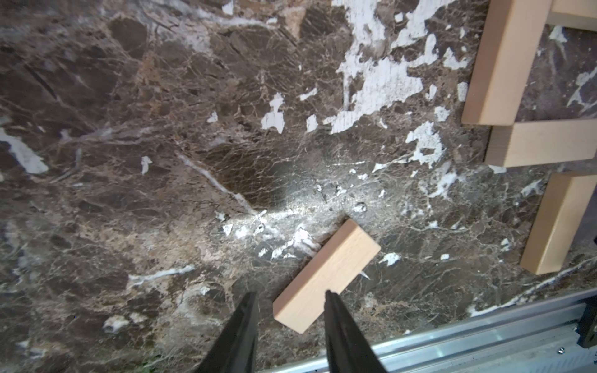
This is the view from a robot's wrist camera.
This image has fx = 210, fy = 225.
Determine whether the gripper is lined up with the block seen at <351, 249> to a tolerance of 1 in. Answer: No
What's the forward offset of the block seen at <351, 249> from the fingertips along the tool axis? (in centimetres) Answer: The block seen at <351, 249> is 5 cm ahead.
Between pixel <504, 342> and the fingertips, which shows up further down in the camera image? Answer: In the camera image, pixel <504, 342> appears further down.
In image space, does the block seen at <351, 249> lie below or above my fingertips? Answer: The block seen at <351, 249> appears above the fingertips in the photo.
